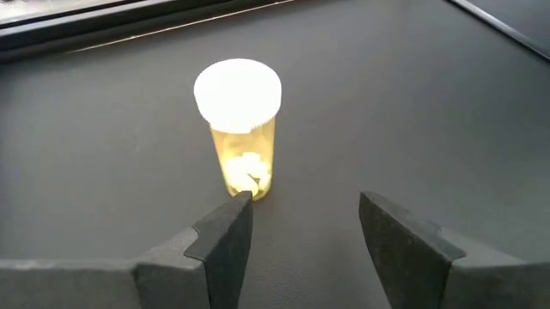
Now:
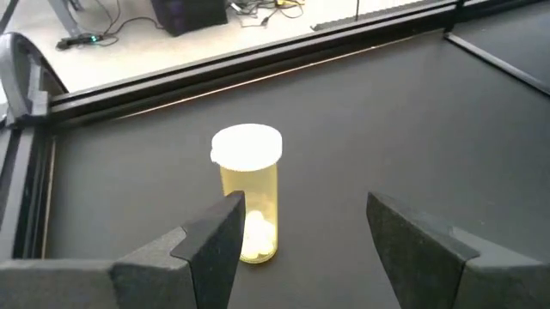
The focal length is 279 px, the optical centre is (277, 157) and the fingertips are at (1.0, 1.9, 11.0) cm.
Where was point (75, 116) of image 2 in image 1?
[3, 49]
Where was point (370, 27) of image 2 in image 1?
out of view
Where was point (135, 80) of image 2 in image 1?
[75, 9]
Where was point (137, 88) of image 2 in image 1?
[81, 18]
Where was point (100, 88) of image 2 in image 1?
[29, 18]
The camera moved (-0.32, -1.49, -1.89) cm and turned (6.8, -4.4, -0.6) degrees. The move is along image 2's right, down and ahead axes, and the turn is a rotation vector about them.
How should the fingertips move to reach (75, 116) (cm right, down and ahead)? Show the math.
Same point in image 1: (3, 49)
Lens distortion: small
Without the rotation = (3, 49) rotated by (-6.8, 4.4, 0.6) degrees = (52, 89)
Parallax in y = 89 - 116 = -27 px
Pixels from centre = 89 - 157 = -68 px
Depth = (focal length · move down - pixels from centre · move ahead) / parallax = (279 · (-1.49) - (-68) · (-1.89)) / (-27) = (-415.71 - 128.52) / (-27) = -544.23 / (-27) = 20.2 cm
Right of the camera ≈ -14.8 cm
Down from the camera ≈ -3.0 cm
Offset = (right, down, depth) - fingertips = (-14.8, -3.0, 20.2) - (1.0, 1.9, 11.0) = (-15.8, -4.9, 9.2) cm
Would closing now pinch that exact spot? no
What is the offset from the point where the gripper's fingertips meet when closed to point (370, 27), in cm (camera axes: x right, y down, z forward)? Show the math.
Same point in image 1: out of view, so can't triangulate
Depth ≈ 27.1 cm
Right of the camera ≈ 9.2 cm
Down from the camera ≈ -12.8 cm
Offset = (right, down, depth) - fingertips = (9.2, -12.8, 27.1) - (1.0, 1.9, 11.0) = (8.2, -14.7, 16.1) cm
Would closing now pinch that exact spot? no
